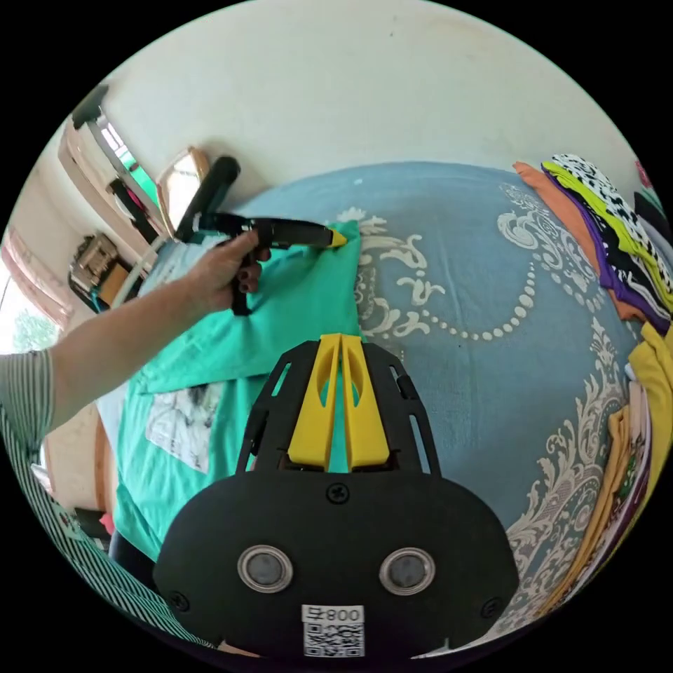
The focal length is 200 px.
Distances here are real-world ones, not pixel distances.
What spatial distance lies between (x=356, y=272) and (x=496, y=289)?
0.215m

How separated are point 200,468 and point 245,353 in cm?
19.5

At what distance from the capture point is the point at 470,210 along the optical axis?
0.295 metres

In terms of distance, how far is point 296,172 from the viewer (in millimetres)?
597

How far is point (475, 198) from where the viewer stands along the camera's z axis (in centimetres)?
30.7

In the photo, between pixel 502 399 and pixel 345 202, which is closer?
pixel 502 399

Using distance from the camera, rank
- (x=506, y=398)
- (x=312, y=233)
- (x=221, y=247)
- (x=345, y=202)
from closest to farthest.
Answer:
(x=506, y=398) < (x=221, y=247) < (x=312, y=233) < (x=345, y=202)

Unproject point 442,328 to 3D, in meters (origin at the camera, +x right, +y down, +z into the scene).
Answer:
(0.129, -0.015, 0.223)

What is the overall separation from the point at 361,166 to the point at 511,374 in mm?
725

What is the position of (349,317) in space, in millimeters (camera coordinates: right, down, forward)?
(13, -30, 251)

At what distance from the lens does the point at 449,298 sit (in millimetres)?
237

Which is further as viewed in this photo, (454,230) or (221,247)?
(454,230)

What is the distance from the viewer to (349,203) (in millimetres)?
409

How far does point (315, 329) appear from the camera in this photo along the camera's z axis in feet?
0.850

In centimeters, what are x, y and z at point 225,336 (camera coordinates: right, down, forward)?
(-20.7, -0.7, 31.9)

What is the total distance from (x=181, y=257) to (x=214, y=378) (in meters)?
0.787

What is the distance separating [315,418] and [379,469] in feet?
0.098

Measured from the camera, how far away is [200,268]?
209 mm

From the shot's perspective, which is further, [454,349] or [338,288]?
[338,288]

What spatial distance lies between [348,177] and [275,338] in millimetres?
558

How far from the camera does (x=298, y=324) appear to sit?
0.277 metres

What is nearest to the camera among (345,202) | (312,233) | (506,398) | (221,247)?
(506,398)

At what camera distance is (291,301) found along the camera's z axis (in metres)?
0.303
